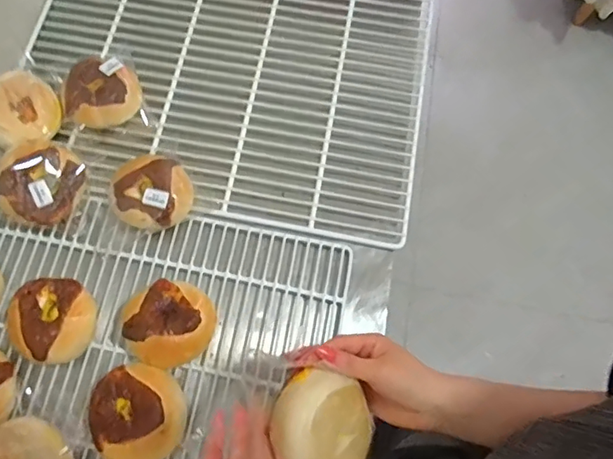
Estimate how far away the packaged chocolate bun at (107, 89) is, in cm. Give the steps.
Edge pixels: (61, 95), (142, 95)
Physical size ≈ 11.7 cm
Apparent size = 142 − 61 = 81 px
Focal length ≈ 510 px
Depth = focal length × physical size ÷ apparent size = 510 × 11.7 ÷ 81 = 73.7 cm
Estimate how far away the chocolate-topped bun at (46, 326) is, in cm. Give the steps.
Edge pixels: (5, 321), (97, 321)
Physical size ≈ 11.2 cm
Apparent size = 97 − 5 = 92 px
Depth = focal length × physical size ÷ apparent size = 510 × 11.2 ÷ 92 = 62.1 cm
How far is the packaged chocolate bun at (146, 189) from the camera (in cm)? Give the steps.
Edge pixels: (110, 193), (194, 193)
Physical size ≈ 11.3 cm
Apparent size = 194 − 110 = 84 px
Depth = focal length × physical size ÷ apparent size = 510 × 11.3 ÷ 84 = 68.6 cm
